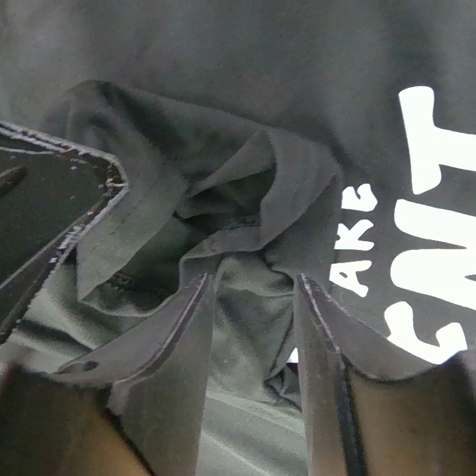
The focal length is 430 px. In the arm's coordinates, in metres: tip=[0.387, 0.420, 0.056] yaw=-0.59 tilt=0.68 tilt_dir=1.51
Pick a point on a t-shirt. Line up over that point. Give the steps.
T-shirt: pixel (415, 151)
Spot straight below the gripper: (264, 272)
Gap right in the picture ≈ 0.048 m
Gap up in the picture ≈ 0.045 m
Picture right, in the arm's axes = (cos(yaw), sin(yaw)) = (cos(-0.59), sin(-0.59)) = (0.831, -0.556)
Picture up, in the arm's axes = (-sin(yaw), cos(yaw)) = (0.556, 0.831)
Move = gap right × picture right + gap up × picture up = 0.048 × (0.831, -0.556) + 0.045 × (0.556, 0.831) = (0.065, 0.011) m
Goal = tip + move = (0.387, 0.420) + (0.065, 0.011) = (0.452, 0.431) m
Length of the move = √(0.065² + 0.011²) = 0.066 m
Lined up to begin with (within 0.02 m)? 0.066 ≥ 0.02, so no
